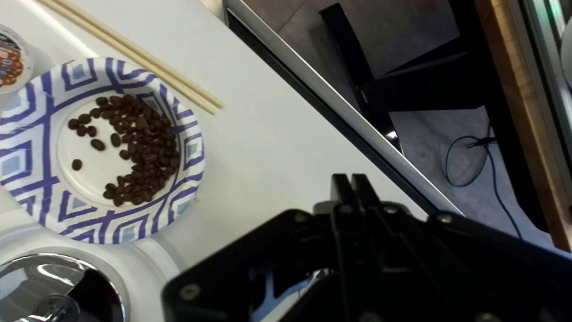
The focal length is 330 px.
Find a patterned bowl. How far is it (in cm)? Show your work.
Location: (56, 191)
Edge pixels: (102, 57), (102, 243)
Size in pixels = 243 - 57 = 186 px
Physical size ~ 14.9 cm
Distance from the camera = focal length * physical size / size in pixels = 330 * 14.9 / 186 = 26.4 cm
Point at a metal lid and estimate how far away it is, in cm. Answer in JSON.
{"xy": [56, 289], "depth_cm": 29.4}
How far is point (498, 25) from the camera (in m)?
0.46
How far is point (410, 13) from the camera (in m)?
1.16
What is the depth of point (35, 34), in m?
0.28
